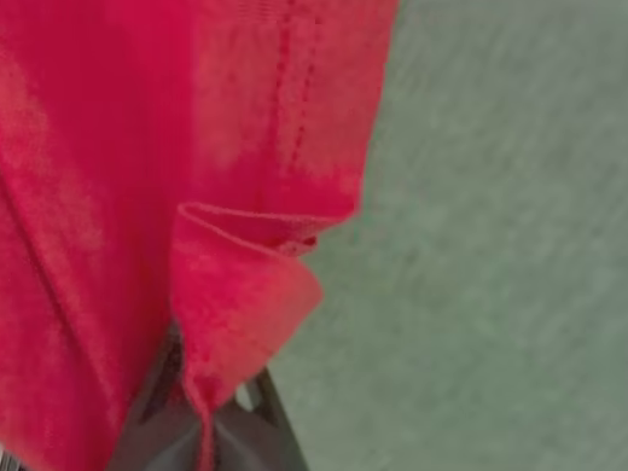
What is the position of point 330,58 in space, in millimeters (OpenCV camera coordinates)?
(2, -25, 85)

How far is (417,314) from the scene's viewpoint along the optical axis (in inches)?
4.48

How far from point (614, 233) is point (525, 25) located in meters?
0.036

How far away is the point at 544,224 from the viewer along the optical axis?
10.5 cm

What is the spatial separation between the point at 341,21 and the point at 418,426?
80 mm

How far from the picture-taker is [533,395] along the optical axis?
118mm

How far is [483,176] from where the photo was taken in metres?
0.102

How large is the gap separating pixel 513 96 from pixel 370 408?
0.064m

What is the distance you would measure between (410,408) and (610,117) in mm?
62

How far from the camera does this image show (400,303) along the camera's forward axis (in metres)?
0.113

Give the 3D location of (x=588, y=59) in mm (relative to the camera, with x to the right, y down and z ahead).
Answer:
(39, -25, 95)

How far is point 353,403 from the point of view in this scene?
0.123 meters

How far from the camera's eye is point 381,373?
0.120 meters

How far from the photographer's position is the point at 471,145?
0.100 metres

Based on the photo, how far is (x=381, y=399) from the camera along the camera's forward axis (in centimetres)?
12.2

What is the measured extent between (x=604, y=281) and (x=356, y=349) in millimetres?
43

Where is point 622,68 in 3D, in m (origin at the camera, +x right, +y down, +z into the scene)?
(0.044, -0.024, 0.095)
